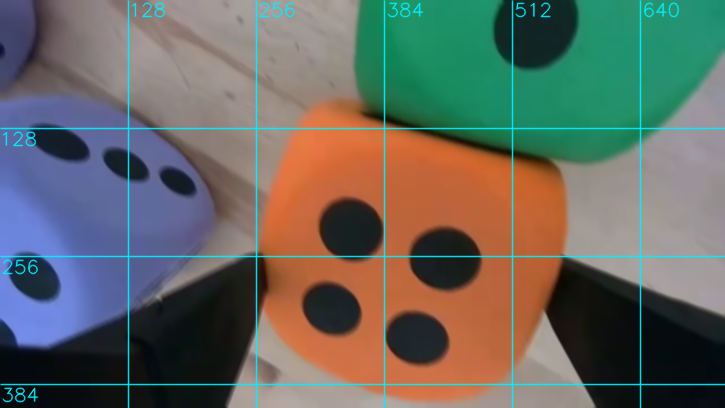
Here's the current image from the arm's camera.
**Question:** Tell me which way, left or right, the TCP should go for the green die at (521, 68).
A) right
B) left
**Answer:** A) right

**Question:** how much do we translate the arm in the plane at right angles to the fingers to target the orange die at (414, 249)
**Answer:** 0.1cm to the right, 1.5cm up.

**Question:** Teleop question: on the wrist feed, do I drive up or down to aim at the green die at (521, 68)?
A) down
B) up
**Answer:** B) up

